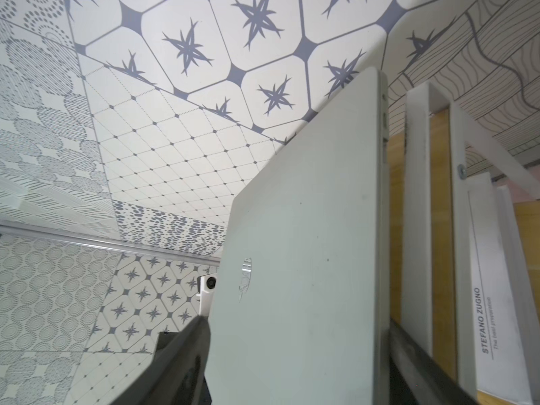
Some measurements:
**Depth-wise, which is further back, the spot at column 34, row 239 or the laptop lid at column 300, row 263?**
The spot at column 34, row 239.

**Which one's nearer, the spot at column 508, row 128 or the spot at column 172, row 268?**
The spot at column 508, row 128.

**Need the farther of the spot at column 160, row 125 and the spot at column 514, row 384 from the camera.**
The spot at column 160, row 125.

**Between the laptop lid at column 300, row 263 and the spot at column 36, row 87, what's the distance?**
424 mm.

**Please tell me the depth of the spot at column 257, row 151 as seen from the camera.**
400 mm.

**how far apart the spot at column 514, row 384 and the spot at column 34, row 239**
1205 mm.

